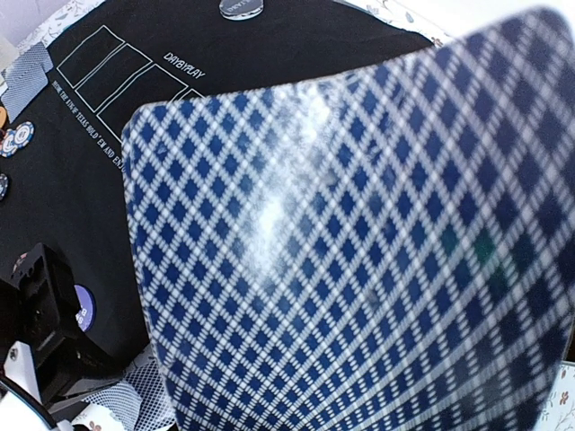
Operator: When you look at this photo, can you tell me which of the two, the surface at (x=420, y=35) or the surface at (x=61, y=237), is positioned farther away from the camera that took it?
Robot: surface at (x=420, y=35)
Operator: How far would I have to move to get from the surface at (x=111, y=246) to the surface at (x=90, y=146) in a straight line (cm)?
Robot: 12.3
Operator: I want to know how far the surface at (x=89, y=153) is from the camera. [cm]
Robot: 28.2
